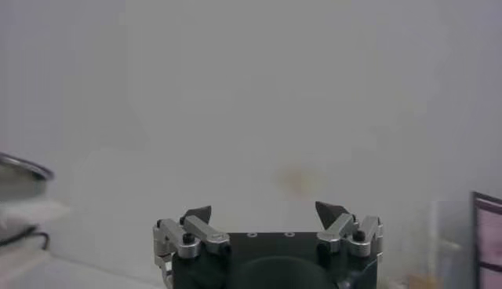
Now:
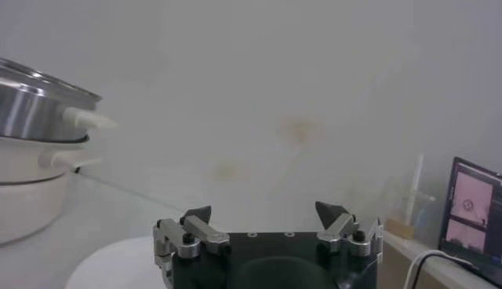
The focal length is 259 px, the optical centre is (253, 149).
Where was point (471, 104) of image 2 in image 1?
[477, 132]
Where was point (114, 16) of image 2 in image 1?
[87, 77]
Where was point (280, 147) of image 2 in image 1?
[275, 200]
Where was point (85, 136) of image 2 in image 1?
[32, 227]
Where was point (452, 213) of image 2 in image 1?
[482, 260]
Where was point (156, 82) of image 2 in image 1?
[133, 141]
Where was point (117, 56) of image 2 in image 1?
[90, 118]
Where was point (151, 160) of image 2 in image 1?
[131, 229]
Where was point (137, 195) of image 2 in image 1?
[116, 273]
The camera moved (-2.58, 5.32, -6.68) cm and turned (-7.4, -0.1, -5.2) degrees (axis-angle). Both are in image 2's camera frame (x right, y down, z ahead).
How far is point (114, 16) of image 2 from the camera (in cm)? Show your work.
Match in image 1: (87, 77)
Lens distortion: small
With the camera's turn undone = (87, 77) rotated by (7.4, 0.1, 5.2) degrees = (88, 24)
Disparity in x = 88 - 114 = -26 px
Pixels from centre = 88 - 253 = -165 px
Depth = (focal length × move right - pixels from centre × move ahead) / disparity = (259 × (-2.58) - (-165) × (-6.68)) / (-26) = (-668.22 - 1102.2) / (-26) = -1770.42 / (-26) = 68.1 cm
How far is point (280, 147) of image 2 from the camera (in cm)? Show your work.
Match in image 1: (275, 200)
Lens distortion: small
With the camera's turn undone = (275, 200) rotated by (7.4, 0.1, 5.2) degrees = (272, 168)
Disparity in y = 168 - 147 = 21 px
Pixels from centre = 168 - 149 = 19 px
Depth = (focal length × move down - pixels from centre × move ahead) / disparity = (259 × 5.32 - 19 × (-6.68)) / 21 = (1377.88 - (-126.92)) / 21 = 1504.8 / 21 = 71.7 cm
